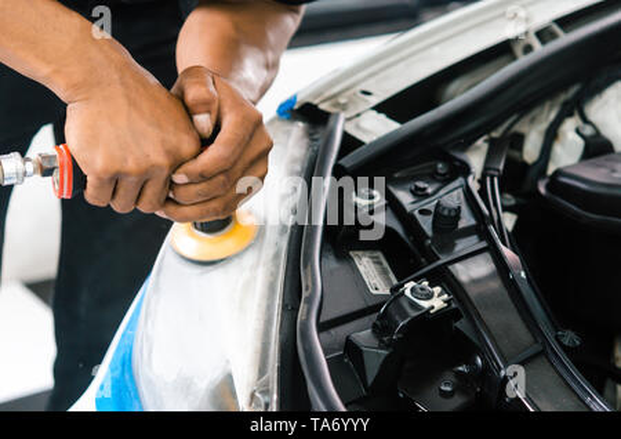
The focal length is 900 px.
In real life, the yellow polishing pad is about 7.8cm long.
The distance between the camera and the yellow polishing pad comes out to 83.0cm.
